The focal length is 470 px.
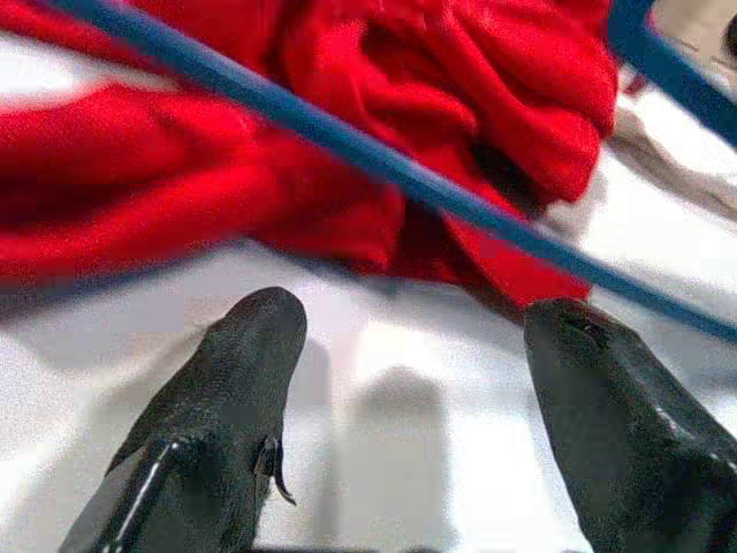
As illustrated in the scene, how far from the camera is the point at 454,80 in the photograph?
0.15 metres

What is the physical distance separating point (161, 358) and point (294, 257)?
0.04 m

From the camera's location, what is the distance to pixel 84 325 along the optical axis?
10.2 centimetres

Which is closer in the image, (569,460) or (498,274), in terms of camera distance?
(569,460)

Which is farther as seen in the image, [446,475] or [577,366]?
[446,475]

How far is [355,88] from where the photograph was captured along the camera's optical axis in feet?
0.42

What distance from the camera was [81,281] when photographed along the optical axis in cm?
10.6

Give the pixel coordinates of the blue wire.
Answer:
(380, 149)

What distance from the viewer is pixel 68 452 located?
8.5 centimetres

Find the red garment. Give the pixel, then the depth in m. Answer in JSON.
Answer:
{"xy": [305, 190], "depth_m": 0.124}

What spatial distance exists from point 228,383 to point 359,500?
4.4cm

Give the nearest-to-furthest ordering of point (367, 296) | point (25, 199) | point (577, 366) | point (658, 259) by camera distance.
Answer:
point (577, 366)
point (25, 199)
point (367, 296)
point (658, 259)

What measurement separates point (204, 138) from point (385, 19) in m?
0.07

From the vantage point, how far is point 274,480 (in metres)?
0.09

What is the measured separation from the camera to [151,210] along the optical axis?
0.10 meters

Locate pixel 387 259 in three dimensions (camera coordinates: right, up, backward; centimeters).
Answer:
(0.4, 0.5, -13.9)

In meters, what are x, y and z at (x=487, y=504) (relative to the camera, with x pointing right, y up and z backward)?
(0.025, -0.050, -0.103)

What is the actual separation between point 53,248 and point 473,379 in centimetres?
10.3

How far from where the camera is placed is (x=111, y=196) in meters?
0.11
